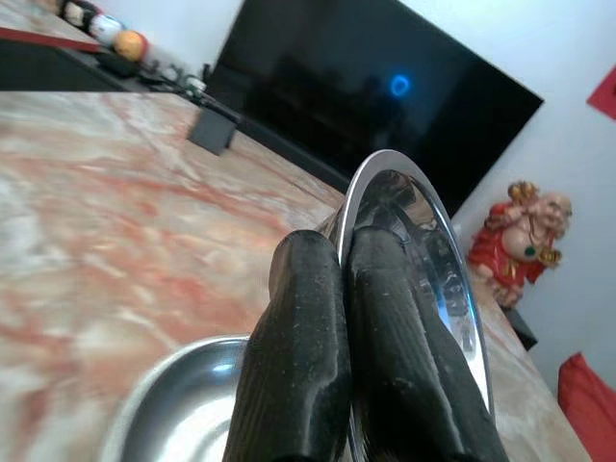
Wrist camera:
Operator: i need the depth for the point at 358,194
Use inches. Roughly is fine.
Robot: About 4 inches.
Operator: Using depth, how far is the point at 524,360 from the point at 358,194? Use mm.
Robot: Just about 667 millimetres.
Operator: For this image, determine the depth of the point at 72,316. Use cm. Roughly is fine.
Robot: Around 26 centimetres.
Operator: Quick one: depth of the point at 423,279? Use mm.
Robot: Estimated at 208 millimetres.
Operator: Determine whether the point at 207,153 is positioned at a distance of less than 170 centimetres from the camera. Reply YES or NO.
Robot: YES.
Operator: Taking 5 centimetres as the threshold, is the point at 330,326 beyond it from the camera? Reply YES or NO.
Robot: YES.
